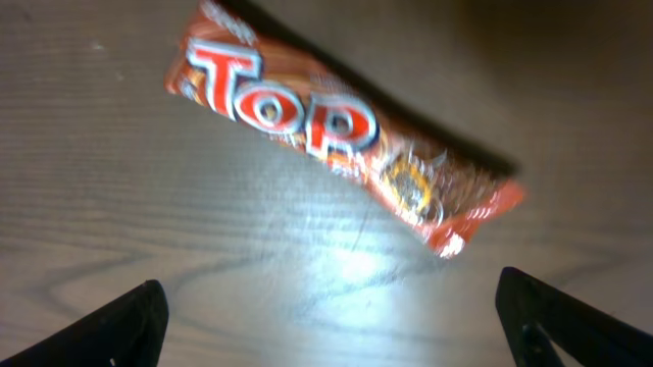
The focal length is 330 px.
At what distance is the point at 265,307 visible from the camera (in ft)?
0.73

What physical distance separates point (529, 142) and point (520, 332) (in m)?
0.11

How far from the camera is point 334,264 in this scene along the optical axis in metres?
0.20

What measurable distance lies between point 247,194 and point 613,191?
0.19 meters

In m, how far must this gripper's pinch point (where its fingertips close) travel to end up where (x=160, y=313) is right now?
0.05

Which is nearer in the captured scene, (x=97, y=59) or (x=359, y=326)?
(x=97, y=59)

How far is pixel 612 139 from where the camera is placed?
15.7 cm

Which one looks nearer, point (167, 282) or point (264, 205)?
point (264, 205)

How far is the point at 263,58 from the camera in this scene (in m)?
0.15

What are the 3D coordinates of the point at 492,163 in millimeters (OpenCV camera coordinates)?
(86, -9, 168)

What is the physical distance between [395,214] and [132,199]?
160 millimetres

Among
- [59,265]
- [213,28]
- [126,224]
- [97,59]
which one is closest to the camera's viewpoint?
[213,28]

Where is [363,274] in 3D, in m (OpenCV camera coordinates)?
(0.025, 0.057, 0.202)

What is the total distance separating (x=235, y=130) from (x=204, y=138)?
0.061ft

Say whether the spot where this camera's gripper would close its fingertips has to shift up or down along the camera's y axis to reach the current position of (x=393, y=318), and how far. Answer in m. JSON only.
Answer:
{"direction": "down", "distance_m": 0.053}

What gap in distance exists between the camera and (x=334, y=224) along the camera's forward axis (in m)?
0.19

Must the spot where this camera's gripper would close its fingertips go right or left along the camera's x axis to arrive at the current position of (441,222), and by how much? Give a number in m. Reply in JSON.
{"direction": "right", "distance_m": 0.059}

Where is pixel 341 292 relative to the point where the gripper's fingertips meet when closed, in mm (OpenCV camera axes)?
(11, 35, 115)

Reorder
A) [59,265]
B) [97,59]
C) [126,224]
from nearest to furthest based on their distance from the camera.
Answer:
[97,59] → [126,224] → [59,265]

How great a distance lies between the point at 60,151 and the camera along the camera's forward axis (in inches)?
7.75

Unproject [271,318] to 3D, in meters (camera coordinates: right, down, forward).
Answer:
(-0.035, 0.093, 0.224)

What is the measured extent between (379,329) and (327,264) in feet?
0.20

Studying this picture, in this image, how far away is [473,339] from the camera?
0.21 m

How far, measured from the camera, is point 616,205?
0.551 feet

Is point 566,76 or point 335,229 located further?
point 335,229

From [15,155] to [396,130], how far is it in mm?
228

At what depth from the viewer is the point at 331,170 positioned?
0.18 metres
